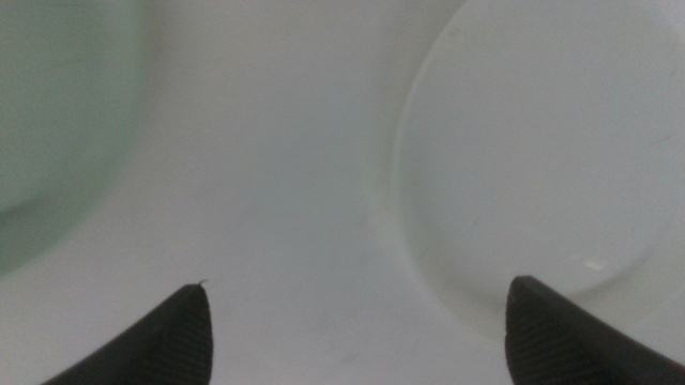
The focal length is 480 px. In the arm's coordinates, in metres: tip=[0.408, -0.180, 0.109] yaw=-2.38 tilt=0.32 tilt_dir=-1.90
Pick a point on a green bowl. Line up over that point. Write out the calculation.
Green bowl: at (54, 127)
Going straight down, the gripper lands at: (293, 217)
Error right in the image: about -0.082 m
Error up in the image: about 0.043 m
Image right, in the arm's axes = (cos(yaw), sin(yaw)) = (cos(-2.38), sin(-2.38)) = (-0.724, -0.690)
Image up, in the arm's axes = (-sin(yaw), cos(yaw)) = (0.690, -0.724)
Move = error right * image right + error up * image up = -0.082 * (-0.724, -0.690) + 0.043 * (0.690, -0.724) = (0.089, 0.025) m
Goal = tip + move = (0.408, -0.180) + (0.089, 0.025) = (0.497, -0.155) m
Length of the move = sqrt(0.089^2 + 0.025^2) = 0.092 m
Lined up already (within 0.02 m)? 0.092 >= 0.02, so no
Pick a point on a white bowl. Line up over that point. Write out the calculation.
White bowl: at (535, 160)
Going straight down, the gripper lands at: (293, 217)
Error right in the image: about 0.111 m
Error up in the image: about 0.015 m
Image right, in the arm's axes = (cos(yaw), sin(yaw)) = (cos(-2.38), sin(-2.38)) = (-0.724, -0.690)
Image up, in the arm's axes = (-sin(yaw), cos(yaw)) = (0.690, -0.724)
Move = error right * image right + error up * image up = 0.111 * (-0.724, -0.690) + 0.015 * (0.690, -0.724) = (-0.070, -0.087) m
Goal = tip + move = (0.408, -0.180) + (-0.070, -0.087) = (0.338, -0.267) m
Length of the move = sqrt((-0.070)^2 + (-0.087)^2) = 0.112 m
Lined up already (within 0.02 m)? 0.112 >= 0.02, so no
